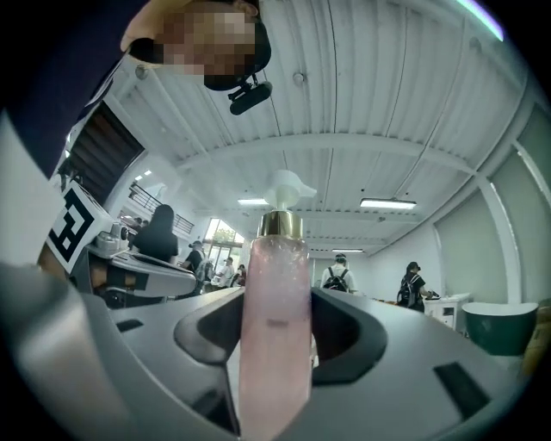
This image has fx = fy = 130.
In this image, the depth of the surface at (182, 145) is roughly 182.7cm.
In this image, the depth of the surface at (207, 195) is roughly 307.3cm.
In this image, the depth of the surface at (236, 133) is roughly 164.9cm.
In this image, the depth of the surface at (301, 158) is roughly 194.7cm.
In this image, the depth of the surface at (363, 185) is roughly 217.5cm.
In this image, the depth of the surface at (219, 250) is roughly 526.8cm.
